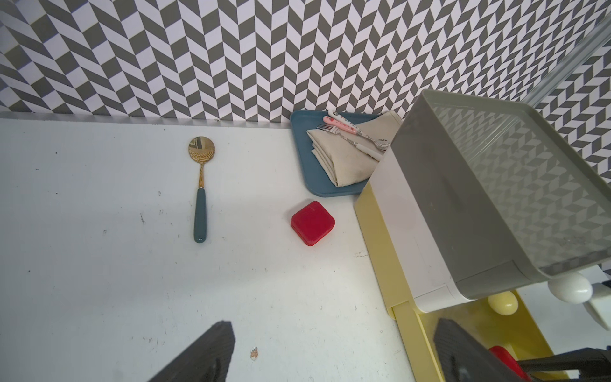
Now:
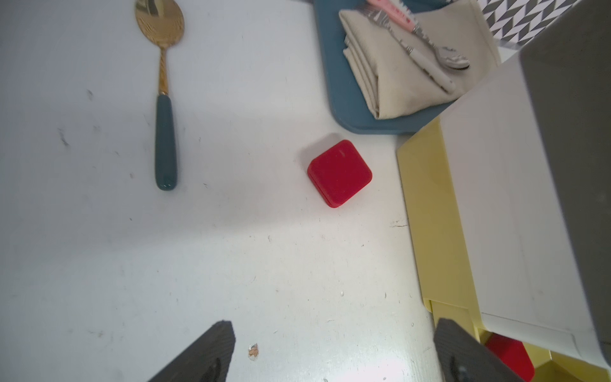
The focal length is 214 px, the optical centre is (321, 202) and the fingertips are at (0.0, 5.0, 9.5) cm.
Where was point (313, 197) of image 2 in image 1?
[295, 240]
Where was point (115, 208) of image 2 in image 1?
[167, 257]
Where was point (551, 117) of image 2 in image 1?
[407, 168]
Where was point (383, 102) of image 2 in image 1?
[339, 176]
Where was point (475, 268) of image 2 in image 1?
[403, 266]
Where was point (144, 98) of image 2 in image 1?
[190, 192]
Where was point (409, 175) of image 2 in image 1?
[362, 219]
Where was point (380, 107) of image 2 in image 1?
[338, 179]
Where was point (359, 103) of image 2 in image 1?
[325, 179]
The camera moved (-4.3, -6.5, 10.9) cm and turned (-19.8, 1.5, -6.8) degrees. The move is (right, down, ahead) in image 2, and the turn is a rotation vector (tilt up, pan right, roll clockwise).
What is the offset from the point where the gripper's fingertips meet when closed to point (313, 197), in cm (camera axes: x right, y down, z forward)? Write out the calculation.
In image 1: (295, 240)
Lens distortion: small, but non-square pixels can throw off triangulation
Depth by eye ≈ 24.7 cm
Right of the camera = (x - centre x) × depth / focal length = (313 - 321) × 24.7 / 214 = -0.9 cm
Down from the camera = (y - centre y) × depth / focal length = (197 - 202) × 24.7 / 214 = -0.6 cm
Offset = (right, down, depth) - fingertips = (-0.9, -0.6, 24.7) - (0.0, 5.0, 9.5) = (-0.9, -5.6, 15.2) cm
If I closed now, would that point be between the fingertips? no
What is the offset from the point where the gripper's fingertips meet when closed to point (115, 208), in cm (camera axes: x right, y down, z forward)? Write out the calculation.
In image 1: (167, 257)
Lens distortion: small, but non-square pixels can throw off triangulation
Depth by eye ≈ 19.1 cm
Right of the camera ≈ -18.6 cm
Down from the camera ≈ 0.4 cm
Offset = (right, down, depth) - fingertips = (-18.6, 0.4, 19.1) - (0.0, 5.0, 9.5) = (-18.6, -4.6, 9.6) cm
If I closed now, would that point be between the fingertips? no
